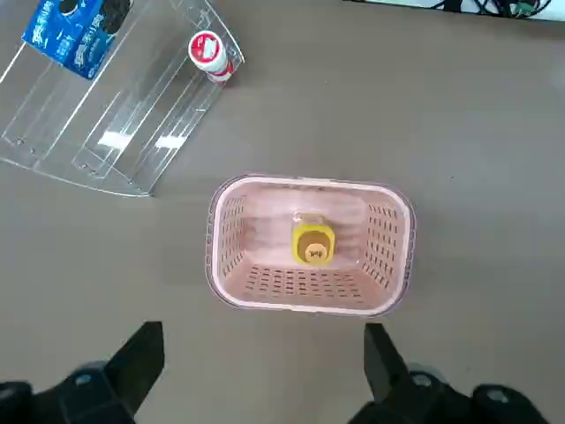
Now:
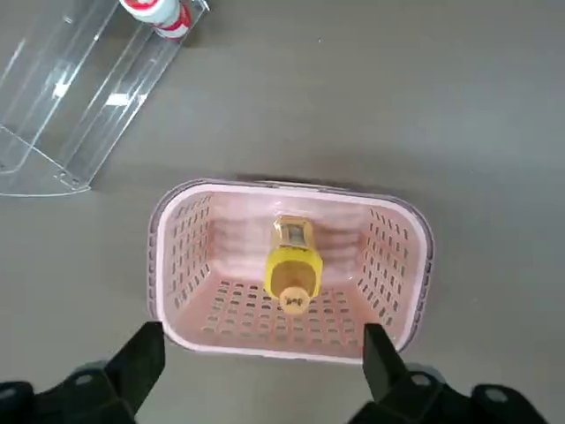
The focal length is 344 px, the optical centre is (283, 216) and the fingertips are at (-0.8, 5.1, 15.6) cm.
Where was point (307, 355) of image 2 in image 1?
[324, 308]
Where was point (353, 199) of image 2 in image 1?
[356, 186]
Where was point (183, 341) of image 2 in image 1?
[231, 297]
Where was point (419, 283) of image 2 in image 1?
[406, 247]
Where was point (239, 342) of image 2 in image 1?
[272, 300]
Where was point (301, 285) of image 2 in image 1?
[320, 243]
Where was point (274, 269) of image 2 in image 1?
[300, 237]
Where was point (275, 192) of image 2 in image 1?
[300, 183]
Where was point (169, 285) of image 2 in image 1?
[220, 256]
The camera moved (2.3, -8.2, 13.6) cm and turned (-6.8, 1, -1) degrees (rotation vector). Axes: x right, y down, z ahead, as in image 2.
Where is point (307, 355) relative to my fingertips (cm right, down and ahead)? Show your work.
Same point in image 1: (324, 308)
Lens distortion: small
Without the rotation = (324, 308) rotated by (6.8, -1, 1) degrees = (316, 266)
Disparity in y = 266 - 355 = -89 px
Pixels from centre = 266 - 216 = 50 px
Depth = (focal length × move down - pixels from centre × move ahead) / disparity = (344 × (-8.2) - 50 × 13.6) / (-89) = (-2820.8 - 680) / (-89) = -3500.8 / (-89) = 39.3 cm
Right of the camera = (x - centre x) × depth / focal length = (307 - 283) × 39.3 / 344 = 2.7 cm
Down from the camera = (y - centre y) × depth / focal length = (355 - 216) × 39.3 / 344 = 15.9 cm
Offset = (right, down, depth) - fingertips = (2.7, 15.9, 39.3) - (-0.8, 5.1, 15.6) = (3.5, 10.8, 23.7) cm
If I closed now, would that point be between the fingertips? no
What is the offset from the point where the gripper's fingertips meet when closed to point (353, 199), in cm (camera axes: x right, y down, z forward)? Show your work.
Same point in image 1: (356, 186)
Lens distortion: small
Without the rotation = (356, 186) rotated by (6.8, -1, 1) degrees = (352, 146)
Disparity in y = 146 - 199 = -53 px
Pixels from centre = 146 - 216 = -70 px
Depth = (focal length × move down - pixels from centre × move ahead) / disparity = (344 × (-8.2) - (-70) × 13.6) / (-53) = (-2820.8 - (-952)) / (-53) = -1868.8 / (-53) = 35.3 cm
Right of the camera = (x - centre x) × depth / focal length = (353 - 283) × 35.3 / 344 = 7.2 cm
Down from the camera = (y - centre y) × depth / focal length = (199 - 216) × 35.3 / 344 = -1.7 cm
Offset = (right, down, depth) - fingertips = (7.2, -1.7, 35.3) - (-0.8, 5.1, 15.6) = (8.0, -6.8, 19.7) cm
If I closed now, would that point be between the fingertips? no
